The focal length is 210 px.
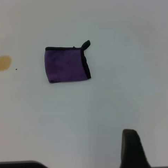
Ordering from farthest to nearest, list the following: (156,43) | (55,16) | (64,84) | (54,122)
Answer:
(55,16) > (156,43) > (64,84) > (54,122)

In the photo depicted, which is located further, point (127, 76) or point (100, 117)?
point (127, 76)

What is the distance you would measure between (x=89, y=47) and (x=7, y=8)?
0.319 meters

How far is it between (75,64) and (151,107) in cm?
22.7

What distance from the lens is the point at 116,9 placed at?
0.712 meters

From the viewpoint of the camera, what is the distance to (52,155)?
0.462 m

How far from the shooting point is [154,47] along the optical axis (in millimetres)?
623

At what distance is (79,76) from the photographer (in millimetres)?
564

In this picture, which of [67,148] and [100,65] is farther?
[100,65]

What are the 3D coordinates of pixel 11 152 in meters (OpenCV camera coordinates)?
(-0.157, 0.149, 0.466)

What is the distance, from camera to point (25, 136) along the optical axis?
48.5 centimetres

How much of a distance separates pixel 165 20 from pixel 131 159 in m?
0.681

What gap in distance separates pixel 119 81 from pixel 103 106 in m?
0.087

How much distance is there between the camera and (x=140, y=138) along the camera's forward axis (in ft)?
1.568

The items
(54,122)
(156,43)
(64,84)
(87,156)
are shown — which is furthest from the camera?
(156,43)

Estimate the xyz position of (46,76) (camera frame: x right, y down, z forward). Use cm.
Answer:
(-10.0, -2.0, 57.2)

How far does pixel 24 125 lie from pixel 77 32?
12.75 inches

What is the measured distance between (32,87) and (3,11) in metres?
0.320

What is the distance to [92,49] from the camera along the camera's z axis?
62.1 cm

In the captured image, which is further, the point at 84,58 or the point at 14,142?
the point at 84,58

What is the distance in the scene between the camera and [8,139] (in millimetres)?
481

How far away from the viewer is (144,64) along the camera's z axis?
0.589 meters

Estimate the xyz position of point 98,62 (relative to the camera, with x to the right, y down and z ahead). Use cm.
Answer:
(4.0, -6.1, 59.7)
